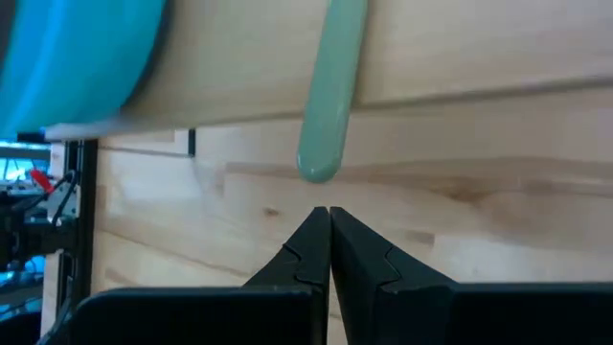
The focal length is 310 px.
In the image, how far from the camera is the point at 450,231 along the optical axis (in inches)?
8.87

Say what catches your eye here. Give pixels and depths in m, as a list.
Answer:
- green handle (333,96): 0.102 m

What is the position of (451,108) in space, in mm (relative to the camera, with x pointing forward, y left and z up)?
(226, -107, 45)

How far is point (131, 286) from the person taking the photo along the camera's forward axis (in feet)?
1.474

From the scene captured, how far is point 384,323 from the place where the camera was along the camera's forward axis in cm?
5.4

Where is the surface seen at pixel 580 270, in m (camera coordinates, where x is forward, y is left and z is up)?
(0.186, -0.166, -0.060)

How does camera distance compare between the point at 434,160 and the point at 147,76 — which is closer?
the point at 147,76

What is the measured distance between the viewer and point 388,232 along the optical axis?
0.250m

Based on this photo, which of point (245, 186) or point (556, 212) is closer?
point (556, 212)

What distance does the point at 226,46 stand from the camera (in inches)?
5.65

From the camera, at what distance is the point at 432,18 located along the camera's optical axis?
0.318ft

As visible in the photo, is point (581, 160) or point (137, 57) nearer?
point (137, 57)

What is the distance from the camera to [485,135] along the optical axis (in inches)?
8.43

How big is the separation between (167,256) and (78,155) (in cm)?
26.0

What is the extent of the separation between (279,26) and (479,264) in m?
0.201

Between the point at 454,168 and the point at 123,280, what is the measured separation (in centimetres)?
47.4

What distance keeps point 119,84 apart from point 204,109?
57mm

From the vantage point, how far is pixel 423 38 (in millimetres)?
98
